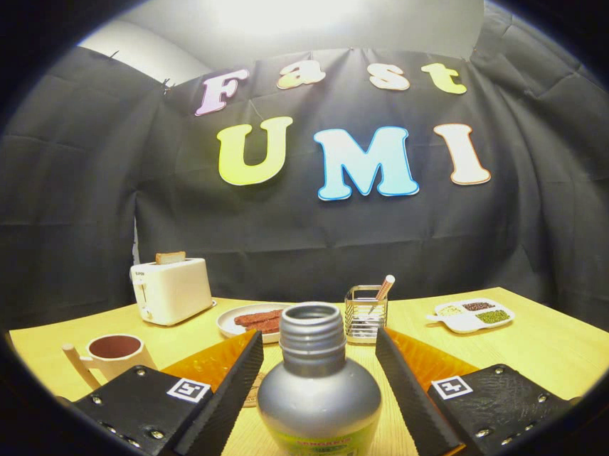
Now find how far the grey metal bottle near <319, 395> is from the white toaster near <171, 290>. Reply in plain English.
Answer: Between the white toaster near <171, 290> and the grey metal bottle near <319, 395>, the distance is 503 mm.
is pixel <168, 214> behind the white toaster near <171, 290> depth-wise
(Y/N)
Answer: Y
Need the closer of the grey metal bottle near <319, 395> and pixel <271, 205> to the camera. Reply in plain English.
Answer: Looking at the grey metal bottle near <319, 395> and pixel <271, 205>, what sits nearer the lens is the grey metal bottle near <319, 395>.
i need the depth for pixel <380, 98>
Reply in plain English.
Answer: The z-distance from the camera to pixel <380, 98> is 729 mm.
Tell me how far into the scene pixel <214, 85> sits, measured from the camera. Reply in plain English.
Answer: Measured from the camera, pixel <214, 85> is 924 mm away.
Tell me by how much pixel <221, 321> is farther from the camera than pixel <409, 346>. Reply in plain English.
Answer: The depth gap between pixel <409, 346> and the farther pixel <221, 321> is 318 mm.
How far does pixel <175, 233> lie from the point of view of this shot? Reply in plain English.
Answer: The depth of pixel <175, 233> is 863 mm.
